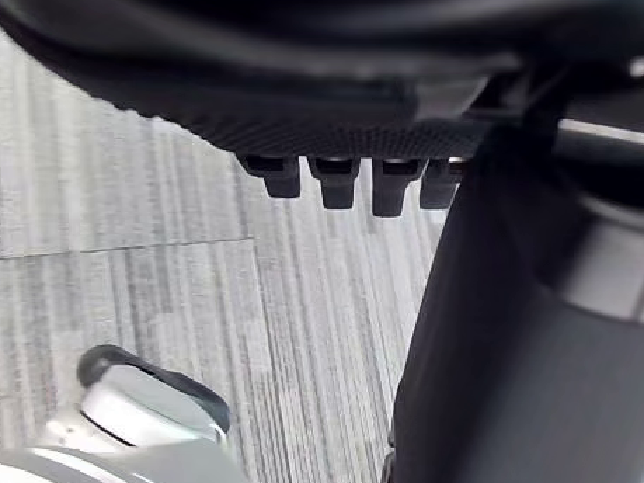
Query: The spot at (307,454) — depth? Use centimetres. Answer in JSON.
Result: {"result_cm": 59.2}
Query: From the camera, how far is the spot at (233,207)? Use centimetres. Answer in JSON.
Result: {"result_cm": 61.7}
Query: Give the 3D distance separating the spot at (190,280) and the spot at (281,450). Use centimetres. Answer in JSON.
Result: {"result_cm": 26.7}
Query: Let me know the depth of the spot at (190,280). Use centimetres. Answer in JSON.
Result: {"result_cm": 58.1}
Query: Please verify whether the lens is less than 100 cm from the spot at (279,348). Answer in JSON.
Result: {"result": true}
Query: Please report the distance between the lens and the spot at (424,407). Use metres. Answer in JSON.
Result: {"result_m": 0.059}
